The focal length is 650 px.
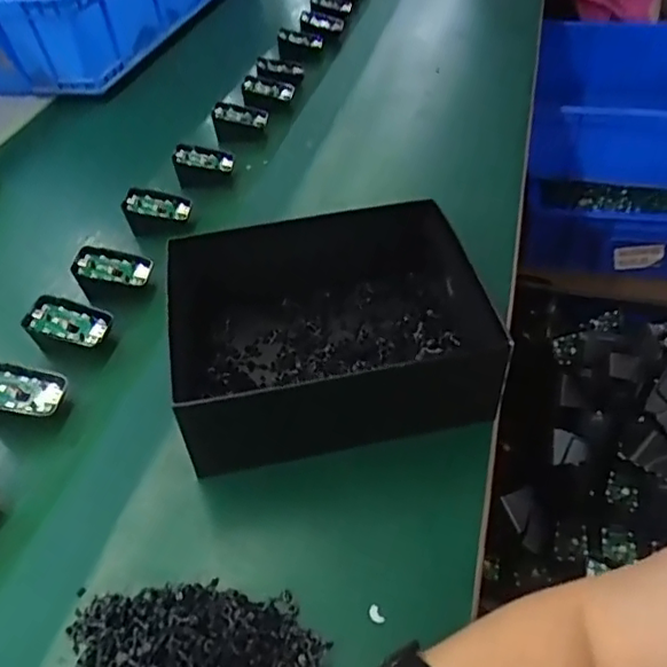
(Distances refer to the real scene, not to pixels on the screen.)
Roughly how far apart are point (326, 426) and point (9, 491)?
24.2cm

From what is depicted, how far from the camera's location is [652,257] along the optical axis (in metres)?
1.036

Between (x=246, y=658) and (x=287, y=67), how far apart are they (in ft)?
2.366

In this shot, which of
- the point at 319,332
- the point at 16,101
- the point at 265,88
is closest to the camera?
the point at 319,332

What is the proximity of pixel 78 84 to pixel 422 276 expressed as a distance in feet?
1.944

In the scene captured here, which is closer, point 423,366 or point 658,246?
point 423,366

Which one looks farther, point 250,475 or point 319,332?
point 319,332

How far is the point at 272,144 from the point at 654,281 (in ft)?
2.242

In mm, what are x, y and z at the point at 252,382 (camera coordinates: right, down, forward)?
(-65, 39, 519)

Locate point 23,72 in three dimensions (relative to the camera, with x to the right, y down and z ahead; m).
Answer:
(-0.418, -0.351, 0.871)

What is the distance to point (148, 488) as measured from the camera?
0.466 metres

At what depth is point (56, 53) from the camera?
835mm

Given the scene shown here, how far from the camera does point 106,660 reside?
37.4 centimetres

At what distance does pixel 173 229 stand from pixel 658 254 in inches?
30.39

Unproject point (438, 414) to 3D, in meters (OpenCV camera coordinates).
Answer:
(0.077, 0.059, 0.471)

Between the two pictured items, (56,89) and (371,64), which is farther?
(371,64)

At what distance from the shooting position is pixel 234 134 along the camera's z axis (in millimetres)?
770

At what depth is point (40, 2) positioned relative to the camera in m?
0.783

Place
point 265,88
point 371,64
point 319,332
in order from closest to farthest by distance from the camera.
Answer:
point 319,332 < point 265,88 < point 371,64

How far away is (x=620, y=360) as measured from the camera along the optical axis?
0.682m

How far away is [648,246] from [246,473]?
0.820 meters

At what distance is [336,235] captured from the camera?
0.566 metres

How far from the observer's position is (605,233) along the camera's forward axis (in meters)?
1.028
